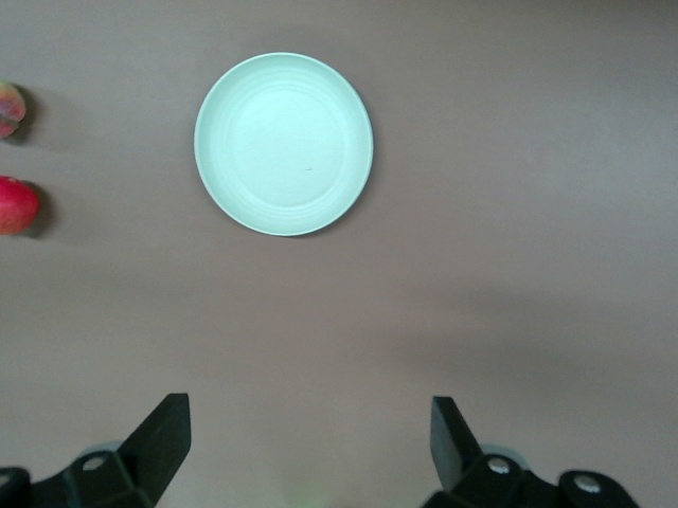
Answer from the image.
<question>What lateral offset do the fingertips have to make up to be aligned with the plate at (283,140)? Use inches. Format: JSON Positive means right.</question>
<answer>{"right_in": -2.5}</answer>
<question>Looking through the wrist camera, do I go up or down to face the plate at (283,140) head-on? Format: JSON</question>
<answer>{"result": "up"}</answer>
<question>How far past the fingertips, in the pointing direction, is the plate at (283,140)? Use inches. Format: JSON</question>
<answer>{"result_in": 15.8}</answer>
